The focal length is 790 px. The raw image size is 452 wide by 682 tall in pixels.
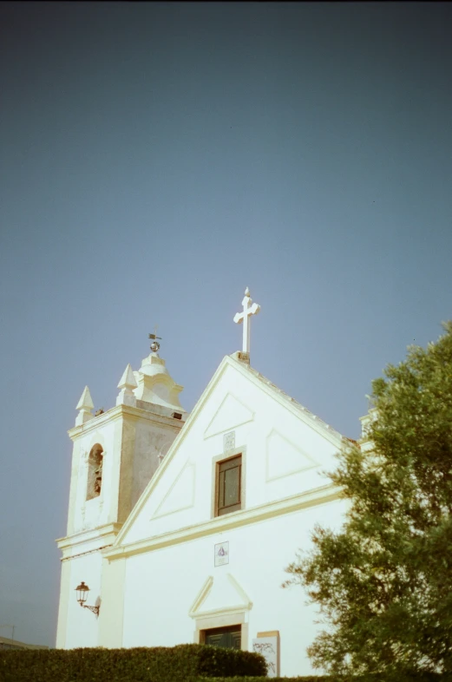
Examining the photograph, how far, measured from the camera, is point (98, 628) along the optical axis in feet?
73.3

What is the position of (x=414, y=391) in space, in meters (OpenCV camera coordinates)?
(2.94, 0.79, 12.27)

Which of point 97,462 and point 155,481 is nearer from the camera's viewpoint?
point 155,481

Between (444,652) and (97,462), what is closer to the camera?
(444,652)

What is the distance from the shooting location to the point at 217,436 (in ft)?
68.4

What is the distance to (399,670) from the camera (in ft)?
35.2

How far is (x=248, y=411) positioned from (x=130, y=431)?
6.40 m

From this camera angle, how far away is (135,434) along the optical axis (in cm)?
2539

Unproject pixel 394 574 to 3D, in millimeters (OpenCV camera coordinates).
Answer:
(2429, 3374, 11344)

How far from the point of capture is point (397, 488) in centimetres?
1183

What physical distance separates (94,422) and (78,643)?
23.0 ft

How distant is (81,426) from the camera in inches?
1067

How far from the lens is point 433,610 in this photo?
10.6 meters

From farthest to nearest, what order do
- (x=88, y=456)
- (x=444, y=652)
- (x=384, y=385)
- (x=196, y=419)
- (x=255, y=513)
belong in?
1. (x=88, y=456)
2. (x=196, y=419)
3. (x=255, y=513)
4. (x=384, y=385)
5. (x=444, y=652)

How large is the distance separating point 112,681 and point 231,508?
5.50 m

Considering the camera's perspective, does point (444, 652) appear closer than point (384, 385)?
Yes

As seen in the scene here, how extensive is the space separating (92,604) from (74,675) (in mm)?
7151

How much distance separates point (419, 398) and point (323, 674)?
5772mm

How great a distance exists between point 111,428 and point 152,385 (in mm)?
2478

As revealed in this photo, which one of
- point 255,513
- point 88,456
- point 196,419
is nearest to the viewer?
point 255,513

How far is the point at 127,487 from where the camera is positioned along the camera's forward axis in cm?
2452

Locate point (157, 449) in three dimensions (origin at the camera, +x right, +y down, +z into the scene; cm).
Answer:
(-226, 356, 2592)

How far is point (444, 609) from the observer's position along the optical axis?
1041 centimetres
